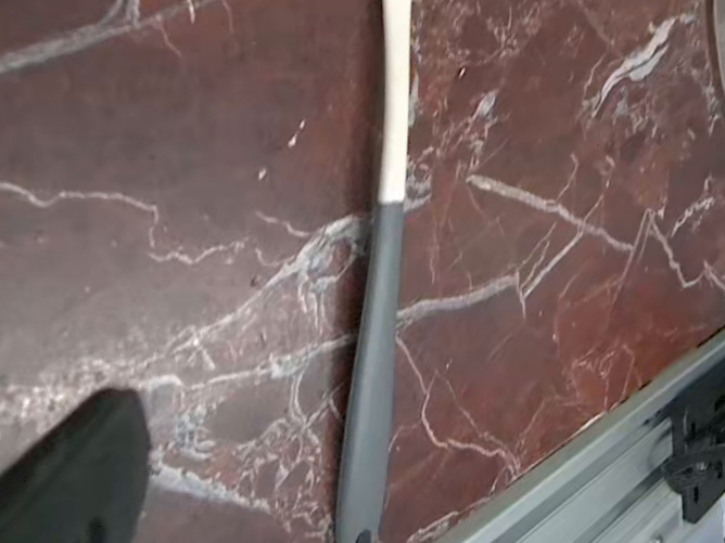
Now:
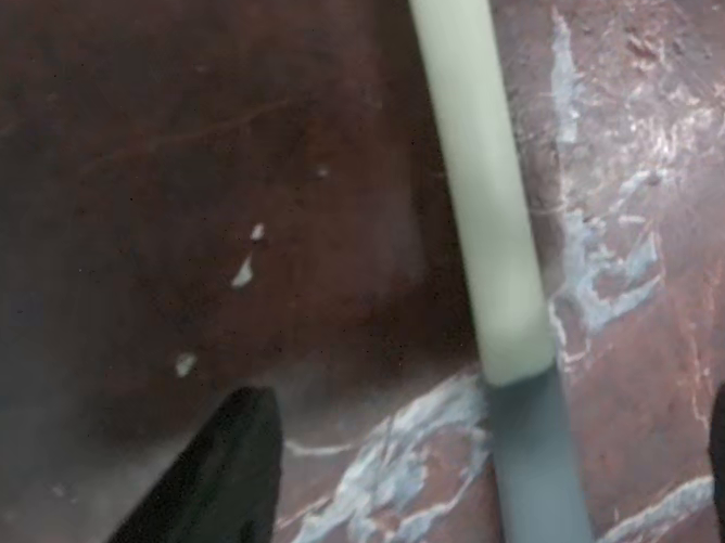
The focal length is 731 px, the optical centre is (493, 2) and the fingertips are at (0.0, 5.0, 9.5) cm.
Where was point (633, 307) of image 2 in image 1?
[418, 206]
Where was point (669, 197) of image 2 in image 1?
[438, 162]
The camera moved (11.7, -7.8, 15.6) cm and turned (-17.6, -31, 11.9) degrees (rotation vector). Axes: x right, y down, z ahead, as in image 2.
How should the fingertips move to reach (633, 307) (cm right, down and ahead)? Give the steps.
Same point in image 1: (418, 206)
Lens distortion: small
Without the rotation = (418, 206) rotated by (17.6, 31, -11.9) degrees = (856, -51)
Disparity in y = -51 − 307 = -358 px
Pixels from centre = -51 − 2 = -53 px
Depth = (focal length × move down − pixels from centre × move ahead) / disparity = (731 × (-7.8) − (-53) × 15.6) / (-358) = (-5701.8 − (-826.8)) / (-358) = -4875 / (-358) = 13.6 cm
Right of the camera ≈ 2.6 cm
Down from the camera ≈ 5.3 cm
Offset = (right, down, depth) − fingertips = (2.6, 5.3, 13.6) − (0.0, 5.0, 9.5) = (2.6, 0.3, 4.1) cm
Between the fingers? no
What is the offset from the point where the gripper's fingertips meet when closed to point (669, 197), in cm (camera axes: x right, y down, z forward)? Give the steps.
Same point in image 1: (438, 162)
Lens distortion: small
Without the rotation = (438, 162) rotated by (17.6, 31, -11.9) degrees = (872, -101)
Disparity in y = -101 − 197 = -298 px
Pixels from centre = -101 − 2 = -103 px
Depth = (focal length × move down − pixels from centre × move ahead) / disparity = (731 × (-7.8) − (-103) × 15.6) / (-298) = (-5701.8 − (-1606.8)) / (-298) = -4095 / (-298) = 13.7 cm
Right of the camera ≈ 3.3 cm
Down from the camera ≈ 3.4 cm
Offset = (right, down, depth) − fingertips = (3.3, 3.4, 13.7) − (0.0, 5.0, 9.5) = (3.3, -1.6, 4.2) cm
Between the fingers? no
